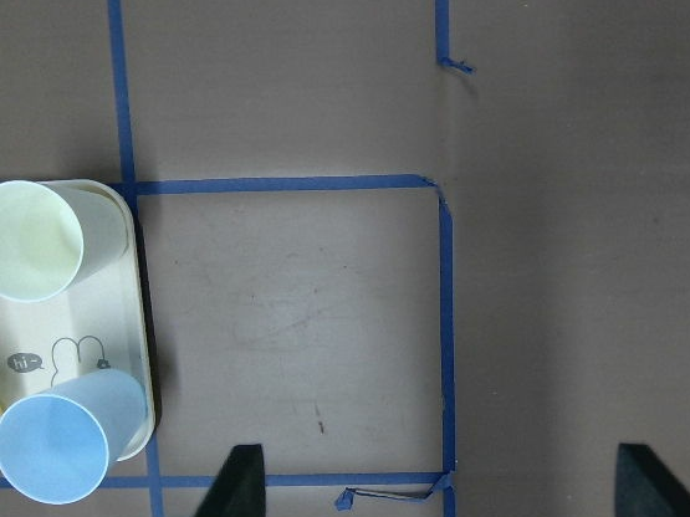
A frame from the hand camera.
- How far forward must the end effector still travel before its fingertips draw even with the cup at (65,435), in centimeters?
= 25.8
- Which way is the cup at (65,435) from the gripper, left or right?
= left
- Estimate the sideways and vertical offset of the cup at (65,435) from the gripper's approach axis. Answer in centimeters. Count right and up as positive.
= [-26.6, -11.3]
